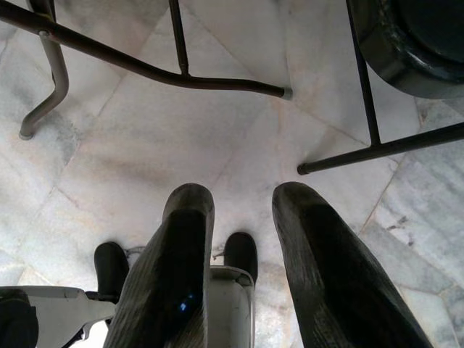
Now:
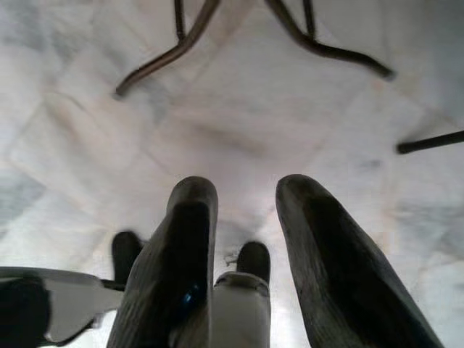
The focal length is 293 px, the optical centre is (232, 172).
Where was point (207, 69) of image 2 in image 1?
[110, 102]
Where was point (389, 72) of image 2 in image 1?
[286, 91]
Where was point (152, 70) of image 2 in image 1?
[41, 114]
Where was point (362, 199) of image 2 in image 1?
[266, 222]
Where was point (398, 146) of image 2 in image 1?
[298, 167]
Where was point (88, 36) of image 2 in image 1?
out of view
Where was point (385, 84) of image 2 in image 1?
[284, 102]
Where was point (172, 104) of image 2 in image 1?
[79, 140]
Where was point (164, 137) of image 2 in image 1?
[73, 173]
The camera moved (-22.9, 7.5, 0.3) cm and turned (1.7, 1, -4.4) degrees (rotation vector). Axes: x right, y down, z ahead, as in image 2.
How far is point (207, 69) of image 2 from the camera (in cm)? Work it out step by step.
Same point in image 1: (110, 102)
Lens distortion: small
Corrected for the turn = (110, 102) rotated by (-1.7, -1, 4.4) degrees = (110, 101)
Parallax in x = 110 − 207 = -97 px
Pixels from centre = 110 − 232 = -122 px
Depth = (focal length × move right − pixels from centre × move ahead) / parallax = (293 × (-22.9) − (-122) × 0.3) / (-97) = (-6709.7 − (-36.6)) / (-97) = -6673.1 / (-97) = 68.8 cm
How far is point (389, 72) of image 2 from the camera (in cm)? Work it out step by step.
Same point in image 1: (286, 91)
Lens distortion: small
Corrected for the turn = (286, 91) rotated by (-1.7, -1, 4.4) degrees = (286, 105)
Parallax in x = 286 − 389 = -103 px
Pixels from centre = 286 − 232 = 54 px
Depth = (focal length × move right − pixels from centre × move ahead) / parallax = (293 × (-22.9) − 54 × 0.3) / (-103) = (-6709.7 − 16.2) / (-103) = -6725.9 / (-103) = 65.3 cm
